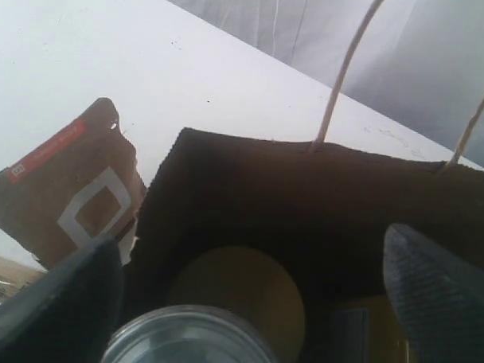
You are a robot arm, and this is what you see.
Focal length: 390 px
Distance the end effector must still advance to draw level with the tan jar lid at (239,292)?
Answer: 11.0 cm.
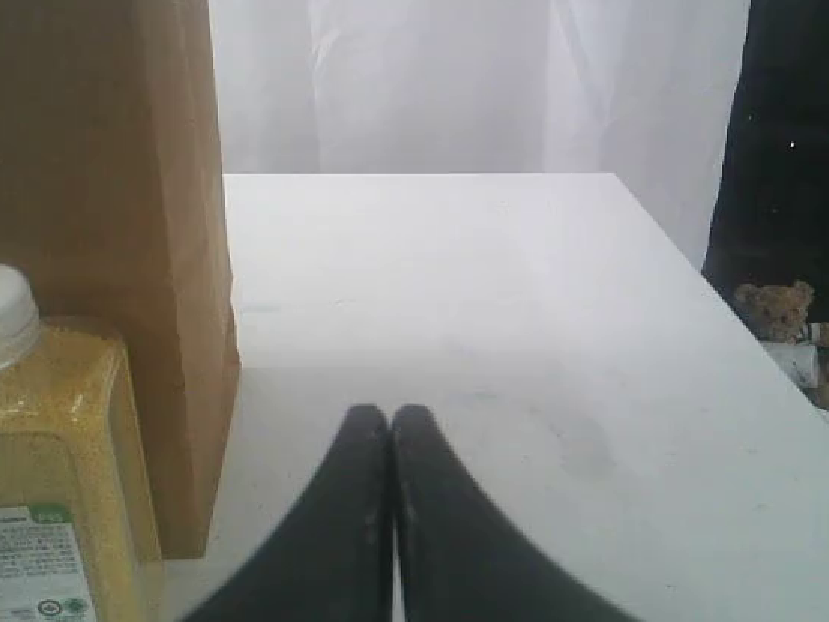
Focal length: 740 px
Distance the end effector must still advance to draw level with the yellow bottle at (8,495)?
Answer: 9.4 cm.
